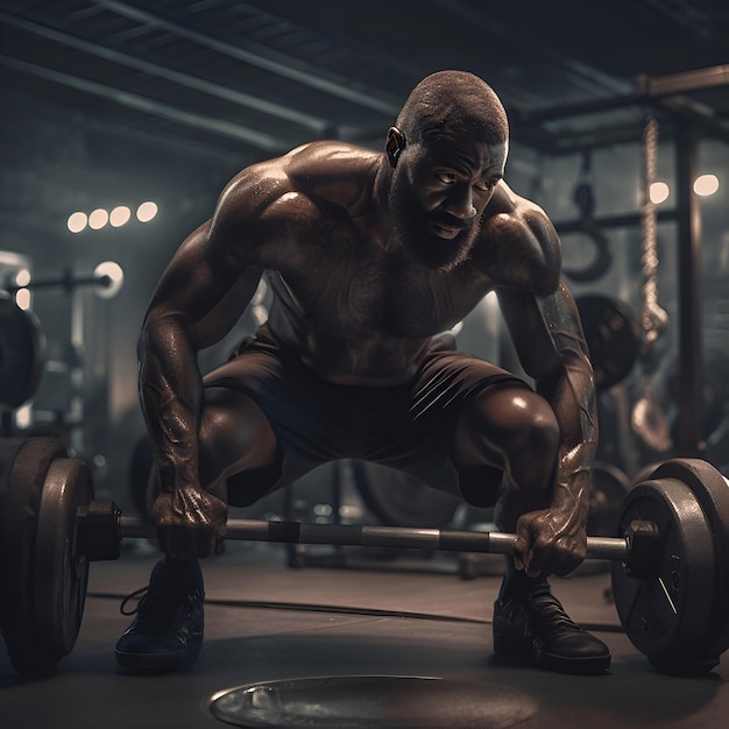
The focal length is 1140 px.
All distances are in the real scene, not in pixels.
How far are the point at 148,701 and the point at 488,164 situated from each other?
3.76 feet

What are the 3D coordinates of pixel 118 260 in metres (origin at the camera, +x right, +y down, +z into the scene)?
(-2.07, -0.88, 9.62)

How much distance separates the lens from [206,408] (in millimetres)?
2369

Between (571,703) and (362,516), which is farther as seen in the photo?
(362,516)

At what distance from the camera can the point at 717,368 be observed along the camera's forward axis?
660cm

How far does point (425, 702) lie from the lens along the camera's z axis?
1.99m

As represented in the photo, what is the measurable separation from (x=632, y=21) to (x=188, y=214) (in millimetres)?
4197

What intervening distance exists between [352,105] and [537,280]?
4964 millimetres

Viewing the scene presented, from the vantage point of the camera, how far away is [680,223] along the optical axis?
4.80m

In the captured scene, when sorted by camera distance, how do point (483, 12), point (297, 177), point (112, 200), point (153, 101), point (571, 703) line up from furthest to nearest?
point (112, 200), point (153, 101), point (483, 12), point (297, 177), point (571, 703)

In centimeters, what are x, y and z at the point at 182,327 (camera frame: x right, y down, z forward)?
(-37, -7, 233)

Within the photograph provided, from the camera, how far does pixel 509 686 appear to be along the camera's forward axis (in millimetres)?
2146

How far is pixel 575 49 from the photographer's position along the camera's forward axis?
6219mm

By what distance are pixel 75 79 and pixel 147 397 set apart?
16.0 ft

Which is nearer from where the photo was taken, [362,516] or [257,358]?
[257,358]

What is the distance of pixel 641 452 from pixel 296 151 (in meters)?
4.22

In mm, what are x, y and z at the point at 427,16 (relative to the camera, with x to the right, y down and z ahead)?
(318, -1741, 5719)

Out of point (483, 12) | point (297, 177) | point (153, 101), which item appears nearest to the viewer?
point (297, 177)

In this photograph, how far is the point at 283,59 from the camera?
627 cm

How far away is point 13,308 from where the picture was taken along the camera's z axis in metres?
5.68

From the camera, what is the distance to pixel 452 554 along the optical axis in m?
5.61

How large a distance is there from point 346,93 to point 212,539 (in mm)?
5078
